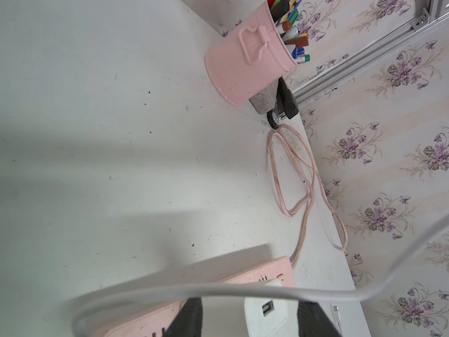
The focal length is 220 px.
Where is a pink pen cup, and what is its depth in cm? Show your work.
Location: (250, 59)
Endpoints: (212, 82), (278, 35)
Apparent span = √((278 − 212)² + (82 − 35)²) = 81 px
True span ≈ 11.2 cm
Depth = focal length × true span / apparent span = 220 × 11.2 / 81 = 30.4 cm
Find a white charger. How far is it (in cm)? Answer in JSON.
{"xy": [239, 319], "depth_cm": 12.4}
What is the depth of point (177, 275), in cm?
19.2
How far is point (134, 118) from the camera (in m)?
0.21
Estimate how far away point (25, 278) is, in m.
0.12
